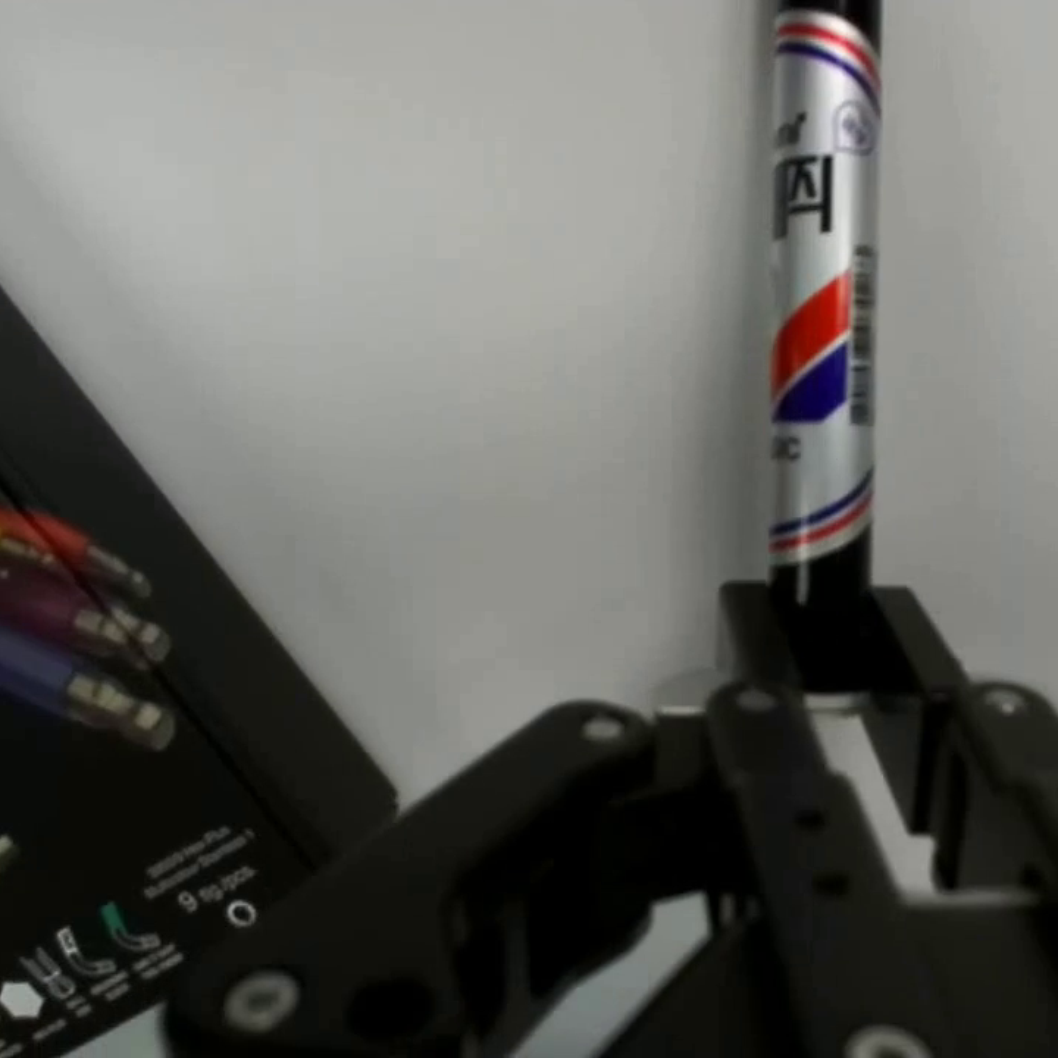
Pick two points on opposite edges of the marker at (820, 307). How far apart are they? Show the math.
True size ~ 1.4 cm
Endpoints: (777, 307), (871, 307)
Size in the image = 871 - 777 = 94 px
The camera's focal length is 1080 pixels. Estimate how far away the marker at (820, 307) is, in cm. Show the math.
Depth = focal length * true size / size in the image = 1080 * 1.4 / 94 = 16.1 cm
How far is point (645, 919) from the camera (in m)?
0.124
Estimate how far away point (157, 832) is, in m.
0.185
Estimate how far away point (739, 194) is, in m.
0.181
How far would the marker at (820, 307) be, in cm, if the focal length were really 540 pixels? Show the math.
Depth = focal length * true size / size in the image = 540 * 1.4 / 94 = 8.0 cm
